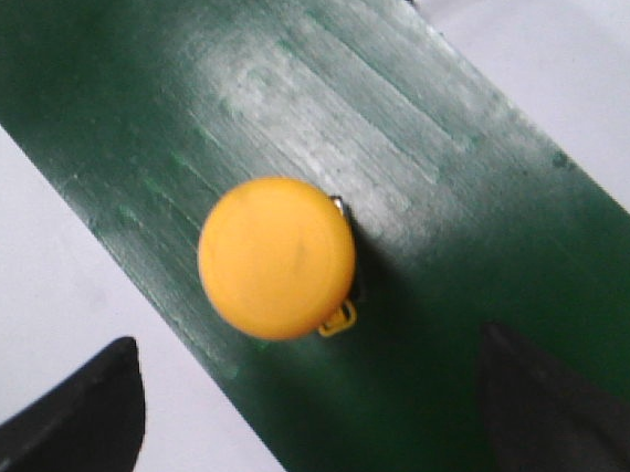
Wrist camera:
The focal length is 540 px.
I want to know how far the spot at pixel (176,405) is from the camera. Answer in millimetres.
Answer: Estimated at 280 mm.
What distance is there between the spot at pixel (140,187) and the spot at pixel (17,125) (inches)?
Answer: About 2.4 in.
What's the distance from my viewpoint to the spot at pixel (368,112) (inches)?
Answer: It's about 7.9 in away.
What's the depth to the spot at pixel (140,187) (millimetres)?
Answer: Depth: 213 mm.
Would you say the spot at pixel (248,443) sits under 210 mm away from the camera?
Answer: no
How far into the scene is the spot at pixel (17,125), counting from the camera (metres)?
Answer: Close to 0.222 m.
